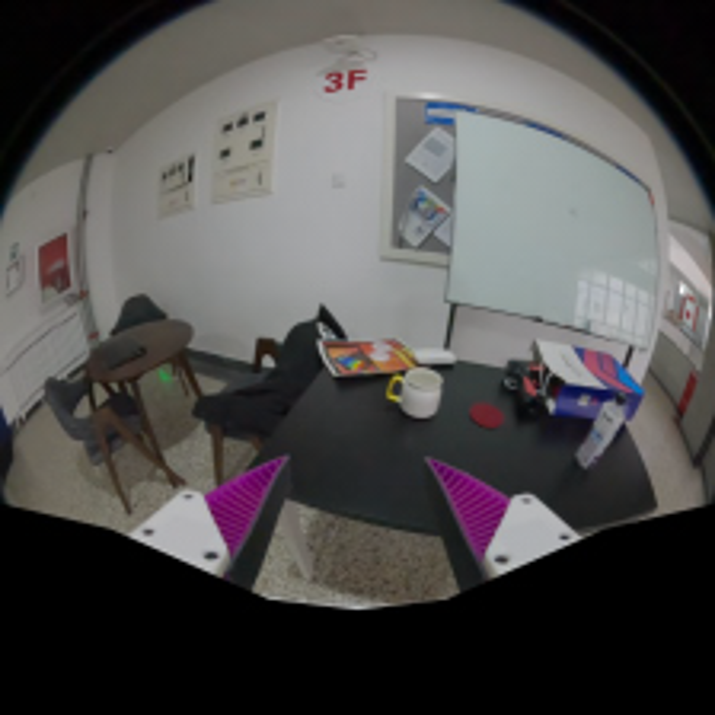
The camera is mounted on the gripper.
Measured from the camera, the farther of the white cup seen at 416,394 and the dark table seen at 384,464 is the white cup.
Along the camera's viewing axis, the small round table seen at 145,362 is ninety-six centimetres out.
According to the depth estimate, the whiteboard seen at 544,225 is eighty-five centimetres from the camera.
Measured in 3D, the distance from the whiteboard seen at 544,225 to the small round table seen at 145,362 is one hundred seventy-nine centimetres.
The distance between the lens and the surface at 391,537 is one hundred seven centimetres.
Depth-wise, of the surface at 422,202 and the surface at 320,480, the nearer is the surface at 320,480.
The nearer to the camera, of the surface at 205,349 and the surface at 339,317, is the surface at 339,317.
